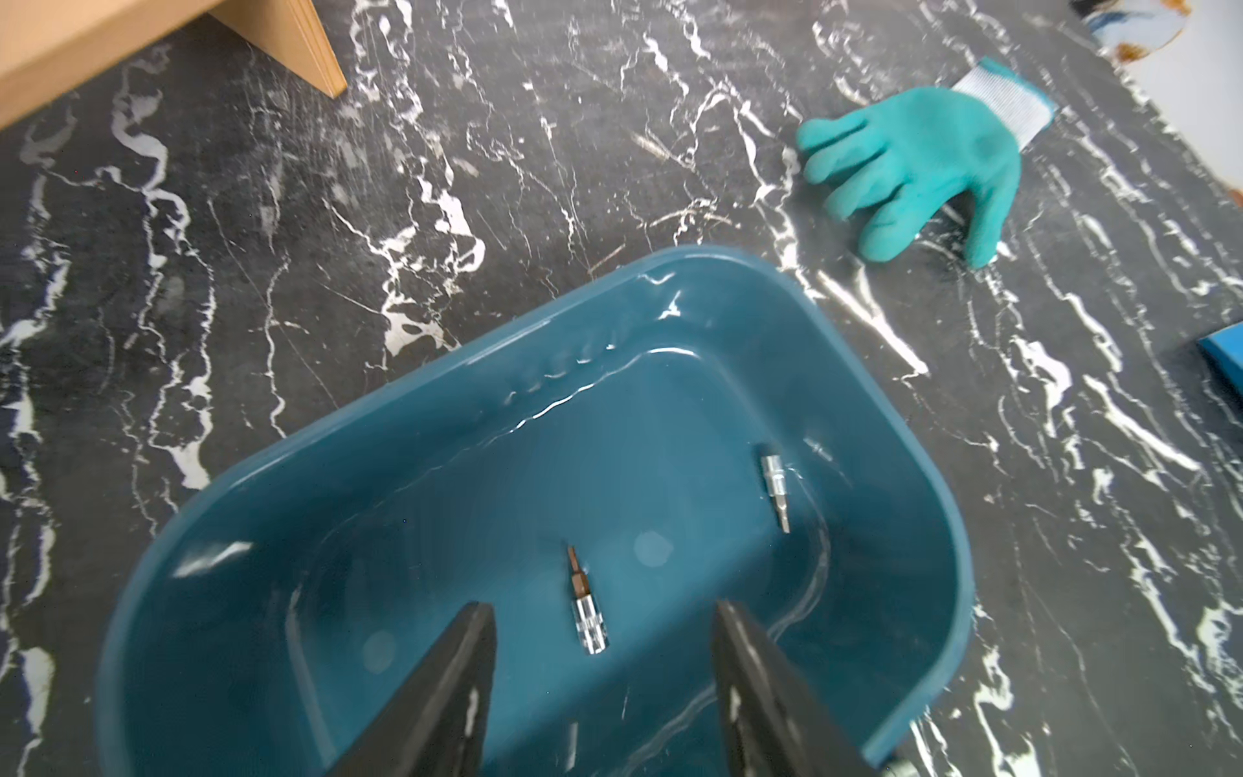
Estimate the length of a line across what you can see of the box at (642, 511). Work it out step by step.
True size: about 24.8 cm
Opposite edges: (181, 511), (959, 511)
Apparent size = 959 - 181 = 778 px
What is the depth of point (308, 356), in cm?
20.7
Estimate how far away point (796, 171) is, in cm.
28.8
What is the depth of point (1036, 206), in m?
0.31
